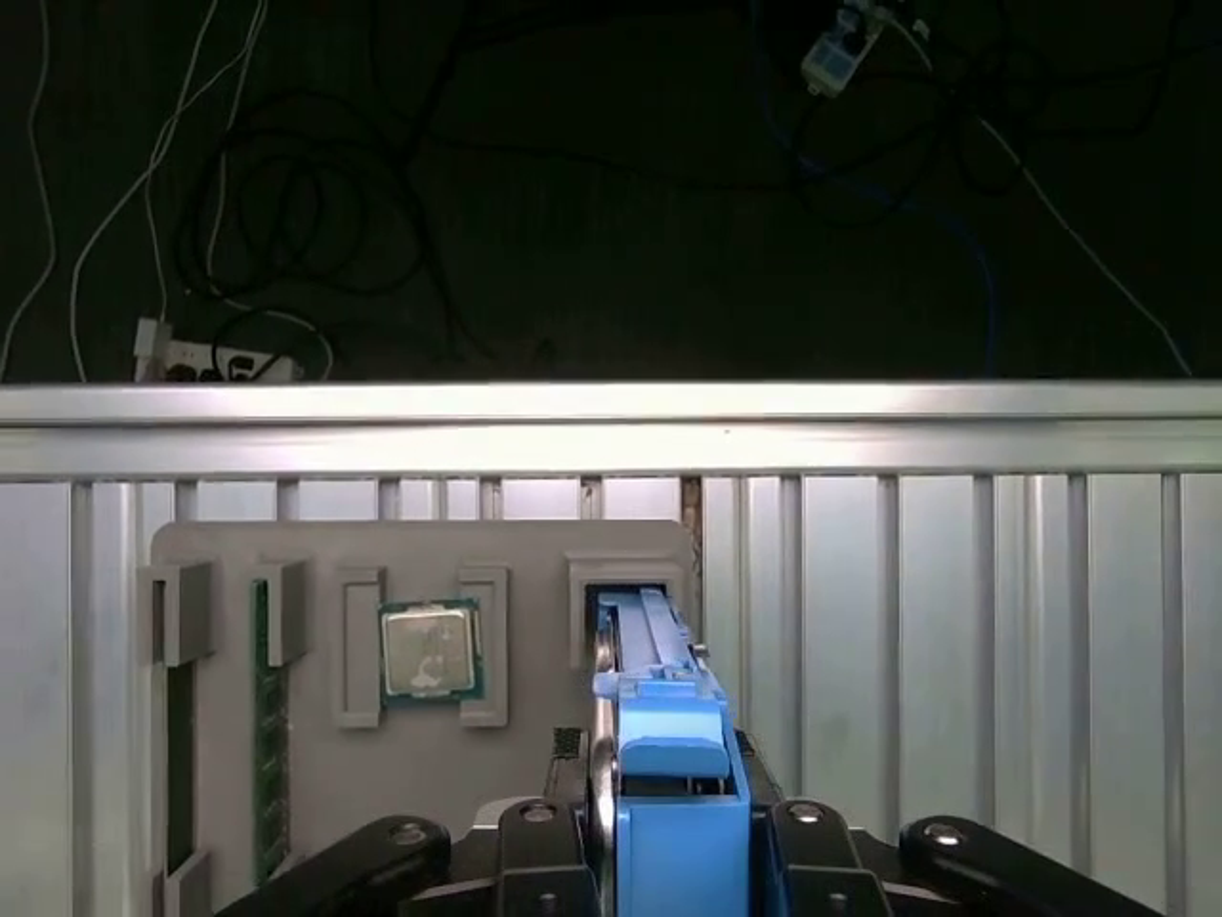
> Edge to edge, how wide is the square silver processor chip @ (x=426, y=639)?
Roughly 34 millimetres.
